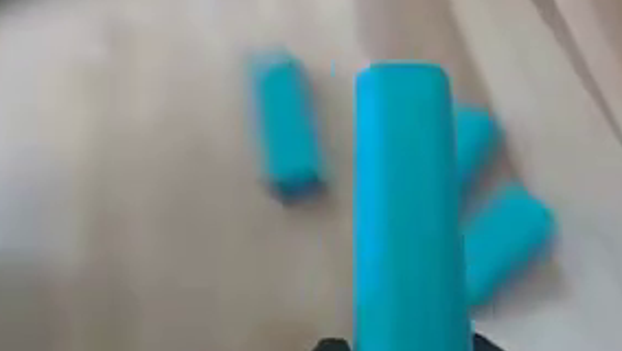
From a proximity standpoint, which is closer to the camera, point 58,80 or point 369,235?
point 369,235

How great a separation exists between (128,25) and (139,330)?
0.635 ft

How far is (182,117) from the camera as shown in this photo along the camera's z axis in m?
0.364

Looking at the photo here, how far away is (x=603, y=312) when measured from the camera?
24.4cm

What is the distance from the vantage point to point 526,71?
312 mm

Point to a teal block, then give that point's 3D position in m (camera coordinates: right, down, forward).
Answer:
(408, 288), at (0.013, 0.015, 0.092)

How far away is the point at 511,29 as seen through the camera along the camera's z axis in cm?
32.8

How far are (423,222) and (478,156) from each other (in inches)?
8.01

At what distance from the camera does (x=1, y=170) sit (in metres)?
0.387

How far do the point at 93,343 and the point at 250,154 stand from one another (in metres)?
0.111

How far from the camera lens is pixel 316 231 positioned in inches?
11.85

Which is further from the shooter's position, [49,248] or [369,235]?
[49,248]

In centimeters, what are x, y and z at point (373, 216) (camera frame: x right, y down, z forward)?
(0.9, 0.6, 9.8)

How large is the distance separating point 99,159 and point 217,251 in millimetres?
96

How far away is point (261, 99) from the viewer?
0.336 metres

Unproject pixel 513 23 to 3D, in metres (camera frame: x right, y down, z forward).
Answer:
(0.092, -0.068, 0.329)

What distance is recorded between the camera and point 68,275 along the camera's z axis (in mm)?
332

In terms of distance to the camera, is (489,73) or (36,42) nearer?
(489,73)
